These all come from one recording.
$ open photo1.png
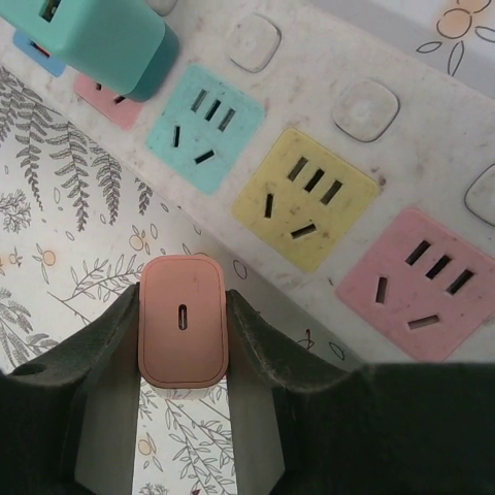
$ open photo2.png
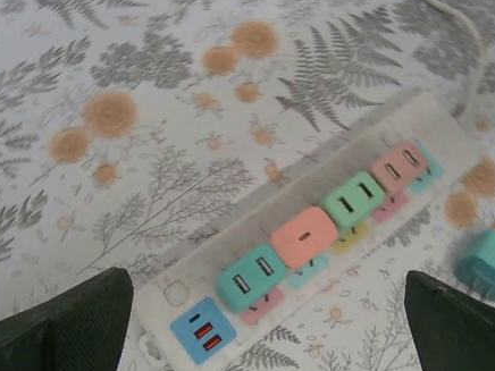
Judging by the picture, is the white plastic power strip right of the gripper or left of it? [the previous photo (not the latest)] right
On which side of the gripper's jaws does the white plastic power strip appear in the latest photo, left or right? right
